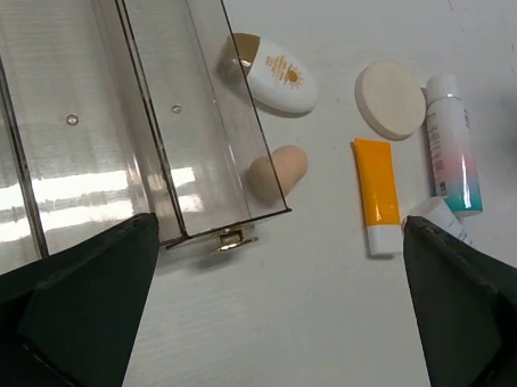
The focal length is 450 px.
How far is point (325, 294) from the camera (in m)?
0.39
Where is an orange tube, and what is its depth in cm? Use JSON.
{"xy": [377, 182], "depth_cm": 43.6}
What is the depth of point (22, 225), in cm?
29.6
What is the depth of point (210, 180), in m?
0.37
